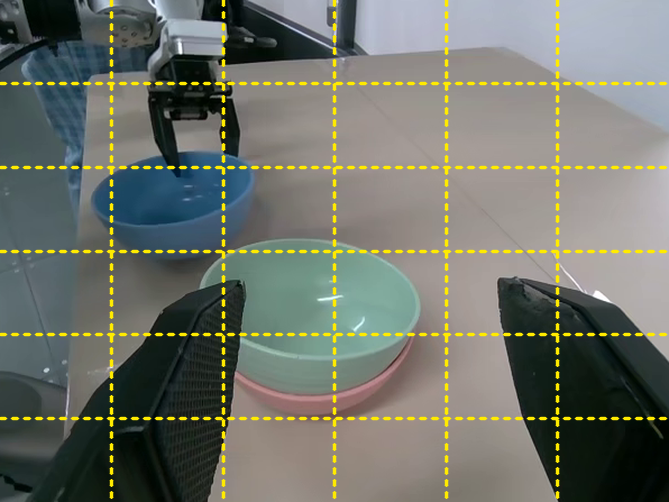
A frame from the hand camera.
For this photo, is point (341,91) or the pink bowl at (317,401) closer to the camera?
The pink bowl at (317,401)
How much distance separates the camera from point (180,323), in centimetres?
7.4 centimetres
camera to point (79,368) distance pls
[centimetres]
30.2 centimetres
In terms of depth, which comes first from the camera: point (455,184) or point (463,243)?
Point (463,243)
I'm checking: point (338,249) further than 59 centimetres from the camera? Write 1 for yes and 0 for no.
0
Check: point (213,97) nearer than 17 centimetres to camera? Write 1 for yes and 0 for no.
0
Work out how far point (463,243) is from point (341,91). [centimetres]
37.5 centimetres
